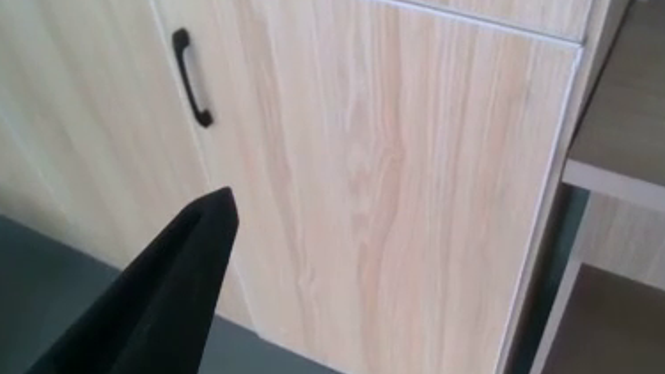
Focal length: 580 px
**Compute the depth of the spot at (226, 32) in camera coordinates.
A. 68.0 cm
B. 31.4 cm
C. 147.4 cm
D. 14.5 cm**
A. 68.0 cm

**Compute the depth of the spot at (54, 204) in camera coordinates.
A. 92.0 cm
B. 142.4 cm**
B. 142.4 cm

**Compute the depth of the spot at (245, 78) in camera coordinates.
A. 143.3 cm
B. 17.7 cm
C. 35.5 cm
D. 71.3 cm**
D. 71.3 cm

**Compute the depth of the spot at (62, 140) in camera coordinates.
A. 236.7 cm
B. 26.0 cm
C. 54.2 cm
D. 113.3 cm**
D. 113.3 cm

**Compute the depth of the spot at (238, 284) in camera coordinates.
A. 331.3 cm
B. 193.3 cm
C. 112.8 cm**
C. 112.8 cm

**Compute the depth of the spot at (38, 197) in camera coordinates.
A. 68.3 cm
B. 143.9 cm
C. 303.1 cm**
B. 143.9 cm

